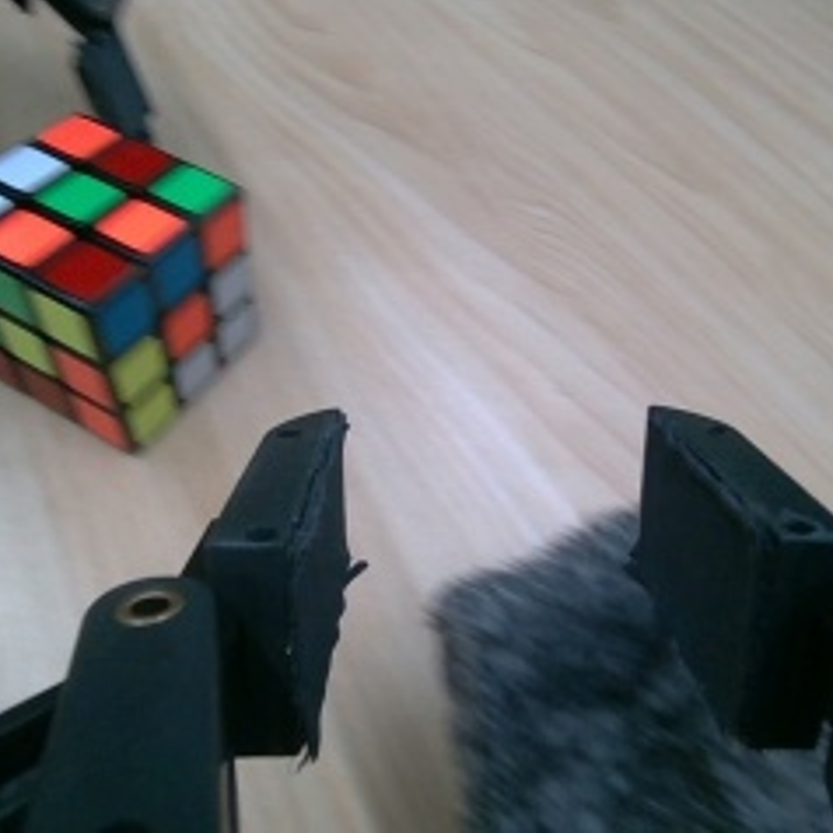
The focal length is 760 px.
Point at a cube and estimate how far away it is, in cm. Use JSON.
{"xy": [82, 239], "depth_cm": 17.8}
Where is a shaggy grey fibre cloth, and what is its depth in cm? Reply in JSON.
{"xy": [572, 757], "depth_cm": 17.2}
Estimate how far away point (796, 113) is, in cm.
37.3
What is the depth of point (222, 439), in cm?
21.5
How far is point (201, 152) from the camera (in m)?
0.294
